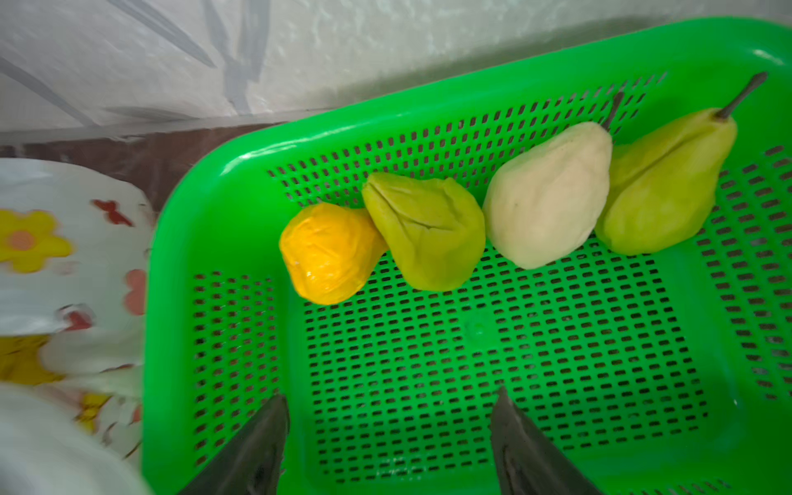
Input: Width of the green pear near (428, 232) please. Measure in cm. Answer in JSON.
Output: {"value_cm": 6.2}
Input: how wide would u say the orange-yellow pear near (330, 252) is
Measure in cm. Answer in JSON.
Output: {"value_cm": 6.5}
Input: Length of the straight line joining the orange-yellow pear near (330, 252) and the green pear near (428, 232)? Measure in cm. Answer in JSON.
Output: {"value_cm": 6.3}
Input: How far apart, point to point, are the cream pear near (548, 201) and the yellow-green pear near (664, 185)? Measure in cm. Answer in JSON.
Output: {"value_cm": 6.9}
